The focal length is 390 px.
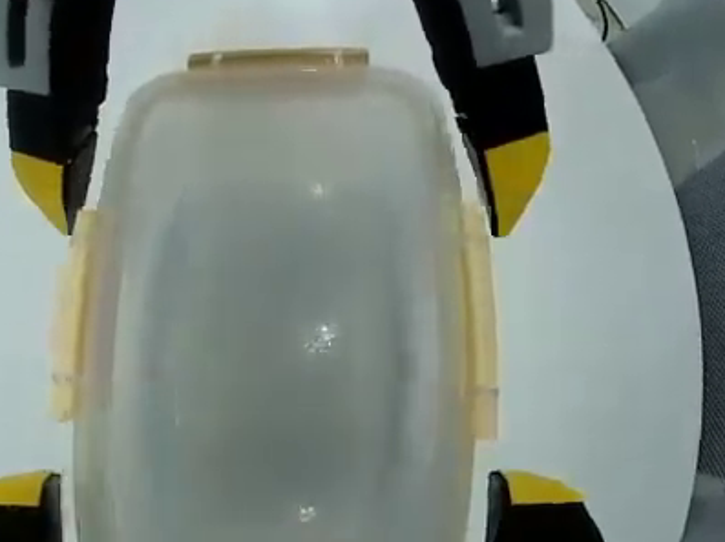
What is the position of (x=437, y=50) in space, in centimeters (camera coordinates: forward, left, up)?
(8.0, -2.0, 5.2)

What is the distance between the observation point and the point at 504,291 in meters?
0.18

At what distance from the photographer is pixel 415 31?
0.732ft

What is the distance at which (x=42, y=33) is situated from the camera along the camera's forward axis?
2.13 inches

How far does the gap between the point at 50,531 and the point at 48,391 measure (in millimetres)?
113

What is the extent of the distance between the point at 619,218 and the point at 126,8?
38.2cm

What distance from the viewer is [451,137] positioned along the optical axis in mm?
199

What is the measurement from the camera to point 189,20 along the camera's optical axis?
0.21m

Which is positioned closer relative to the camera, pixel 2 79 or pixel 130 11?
pixel 2 79

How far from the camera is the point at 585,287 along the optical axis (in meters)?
0.19

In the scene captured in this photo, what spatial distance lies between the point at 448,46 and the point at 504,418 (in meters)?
0.15

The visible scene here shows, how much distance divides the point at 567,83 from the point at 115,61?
1.035 feet

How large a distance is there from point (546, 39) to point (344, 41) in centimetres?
17.7

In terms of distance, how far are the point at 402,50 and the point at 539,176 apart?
158 millimetres

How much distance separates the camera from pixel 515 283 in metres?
0.18

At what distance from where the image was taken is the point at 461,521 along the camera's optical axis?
146 mm

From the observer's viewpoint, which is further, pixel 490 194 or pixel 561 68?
pixel 561 68

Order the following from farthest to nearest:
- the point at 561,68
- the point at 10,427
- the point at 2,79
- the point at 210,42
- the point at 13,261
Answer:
the point at 561,68 → the point at 210,42 → the point at 13,261 → the point at 10,427 → the point at 2,79

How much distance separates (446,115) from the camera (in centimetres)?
20.3

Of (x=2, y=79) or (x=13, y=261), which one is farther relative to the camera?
(x=13, y=261)

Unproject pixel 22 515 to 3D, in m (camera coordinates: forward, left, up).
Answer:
(0.051, 0.078, -0.058)

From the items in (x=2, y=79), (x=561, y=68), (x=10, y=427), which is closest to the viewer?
(x=2, y=79)

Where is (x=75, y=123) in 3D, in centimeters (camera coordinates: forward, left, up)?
(8.0, 7.6, 4.3)
